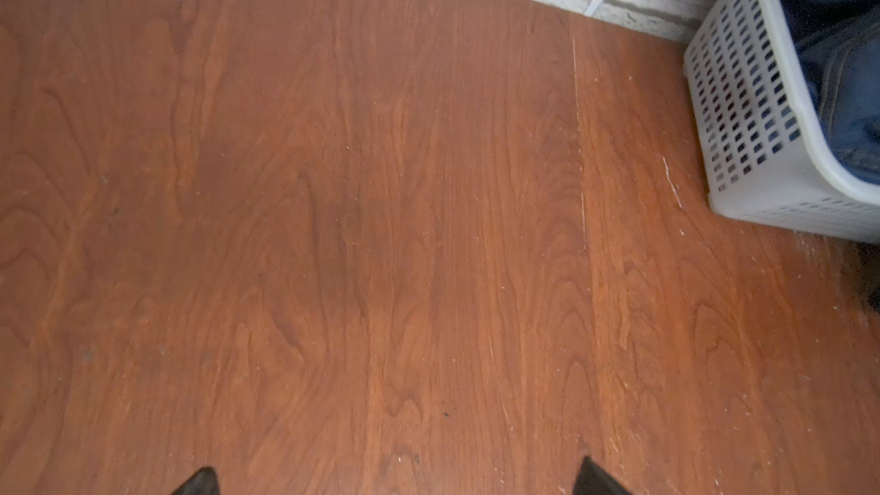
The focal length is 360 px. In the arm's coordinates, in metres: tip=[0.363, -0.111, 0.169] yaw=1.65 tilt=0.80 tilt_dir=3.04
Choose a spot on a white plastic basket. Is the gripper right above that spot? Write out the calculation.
White plastic basket: pixel (776, 177)
Spot straight below the gripper: (350, 437)
Gap right in the image: about 0.328 m
Gap up in the image: about 0.178 m
Image right, in the arm's axes = (cos(yaw), sin(yaw)) = (cos(1.65), sin(1.65)) = (-0.079, 0.997)
Image up, in the arm's axes = (-sin(yaw), cos(yaw)) = (-0.997, -0.079)
Move = gap right * image right + gap up * image up = 0.328 * (-0.079, 0.997) + 0.178 * (-0.997, -0.079) = (-0.203, 0.313) m
Target = tip + move = (0.363, -0.111) + (-0.203, 0.313) = (0.160, 0.202) m
Length of the move = sqrt((-0.203)^2 + 0.313^2) = 0.373 m
Lined up (within 0.02 m)? 0.373 >= 0.02, so no
